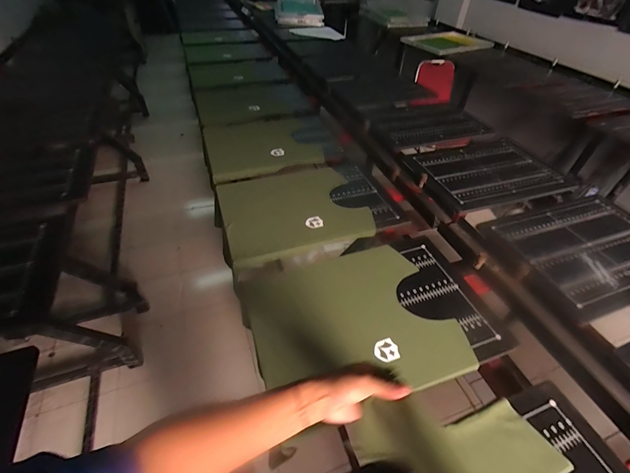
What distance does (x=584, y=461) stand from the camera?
569 millimetres

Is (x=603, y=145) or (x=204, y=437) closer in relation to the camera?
(x=204, y=437)

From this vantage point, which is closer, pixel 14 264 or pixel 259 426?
pixel 259 426

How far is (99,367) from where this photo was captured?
4.369 feet

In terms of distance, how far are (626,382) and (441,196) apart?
0.68 m

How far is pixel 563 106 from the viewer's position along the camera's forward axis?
211.6 cm

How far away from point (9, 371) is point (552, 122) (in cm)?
304.8

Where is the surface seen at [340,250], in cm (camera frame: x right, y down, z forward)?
(8.0, 4.3, 96.9)

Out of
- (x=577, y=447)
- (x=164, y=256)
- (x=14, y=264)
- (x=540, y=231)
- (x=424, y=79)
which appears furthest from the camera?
(x=424, y=79)

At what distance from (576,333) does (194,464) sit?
889mm

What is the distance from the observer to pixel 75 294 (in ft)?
4.96

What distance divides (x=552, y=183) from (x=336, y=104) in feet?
3.30

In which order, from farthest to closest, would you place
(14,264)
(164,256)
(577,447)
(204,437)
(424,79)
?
1. (424,79)
2. (164,256)
3. (14,264)
4. (577,447)
5. (204,437)

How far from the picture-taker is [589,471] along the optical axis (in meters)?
0.56

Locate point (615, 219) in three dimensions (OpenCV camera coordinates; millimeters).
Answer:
(1024, -58, 1058)

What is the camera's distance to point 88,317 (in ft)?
4.82

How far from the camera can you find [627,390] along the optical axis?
666mm

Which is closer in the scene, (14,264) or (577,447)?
(577,447)

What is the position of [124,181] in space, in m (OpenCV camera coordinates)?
(-1.322, -0.383, 2.155)

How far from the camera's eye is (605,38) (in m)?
1.86

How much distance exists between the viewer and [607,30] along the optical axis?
6.057 ft

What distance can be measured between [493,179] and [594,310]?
1.896 feet

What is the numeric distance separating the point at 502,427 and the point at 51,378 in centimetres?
159.0
